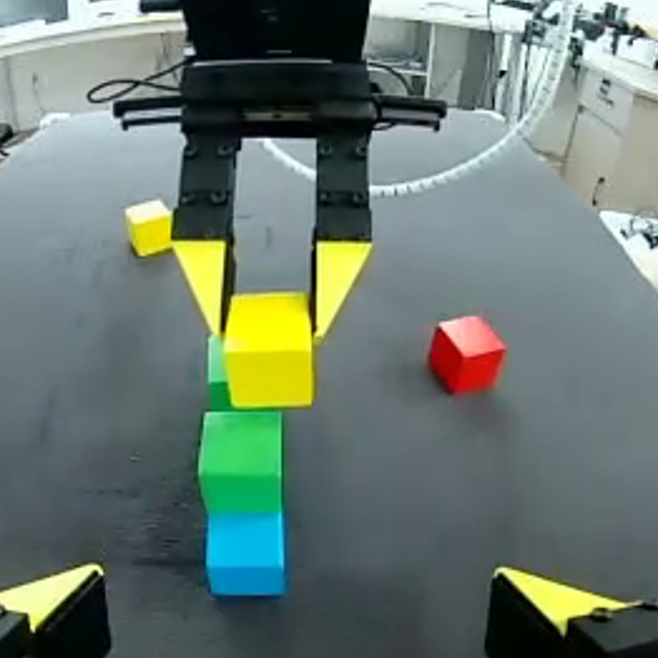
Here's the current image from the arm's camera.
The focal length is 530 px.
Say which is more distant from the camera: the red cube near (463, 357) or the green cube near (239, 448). The more distant is the red cube.
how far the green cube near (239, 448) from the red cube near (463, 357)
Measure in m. I'd say 0.14m.
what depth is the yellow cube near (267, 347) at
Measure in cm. 19cm.
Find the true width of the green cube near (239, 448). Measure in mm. Somewhere near 30mm.
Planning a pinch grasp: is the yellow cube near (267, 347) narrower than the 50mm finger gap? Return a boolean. true
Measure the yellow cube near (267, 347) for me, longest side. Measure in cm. Estimated 4cm.
